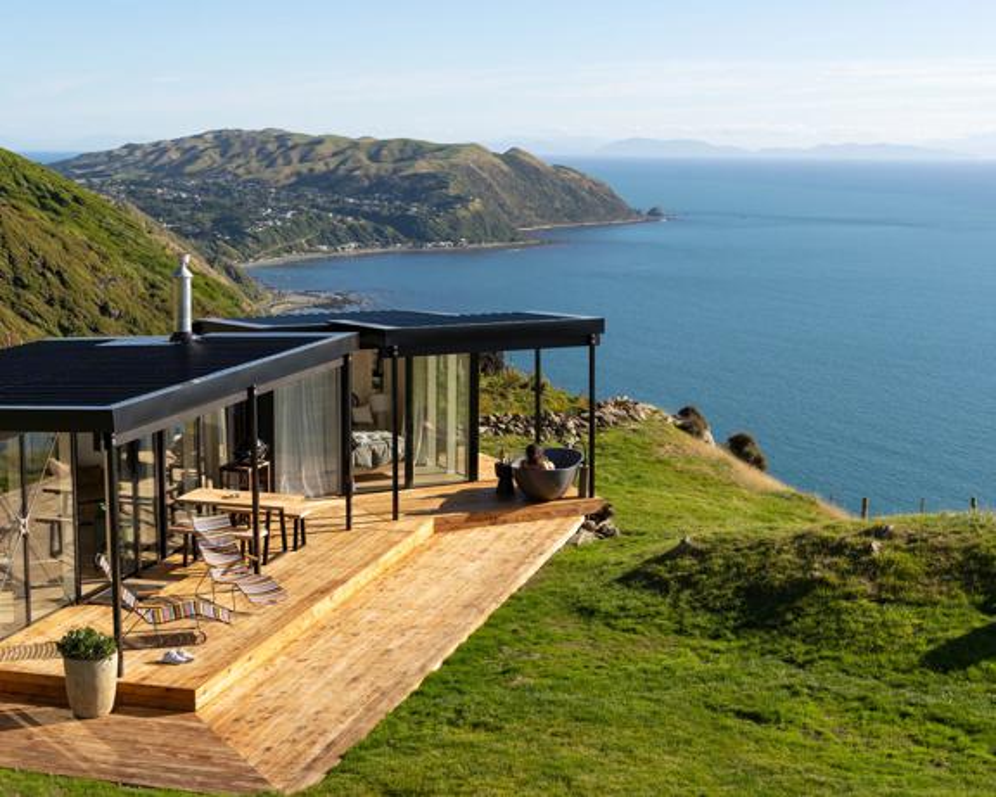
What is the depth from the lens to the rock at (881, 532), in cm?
1378.9
